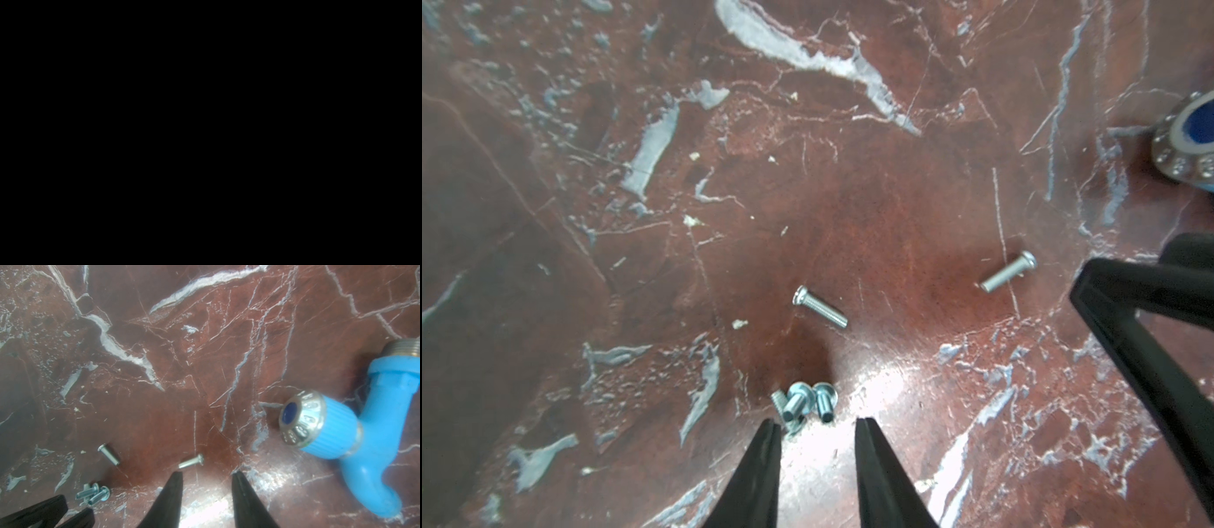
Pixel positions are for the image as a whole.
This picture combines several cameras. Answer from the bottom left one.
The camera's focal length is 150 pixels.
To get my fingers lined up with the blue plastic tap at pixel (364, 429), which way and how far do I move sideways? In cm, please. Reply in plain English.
The lateral shift required before the jaws line up with the blue plastic tap at pixel (364, 429) is 9.7 cm to the right.

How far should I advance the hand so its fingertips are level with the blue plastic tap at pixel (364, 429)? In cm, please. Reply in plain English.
In the pointing direction, the distance still to close between the jaws and the blue plastic tap at pixel (364, 429) is 1.1 cm.

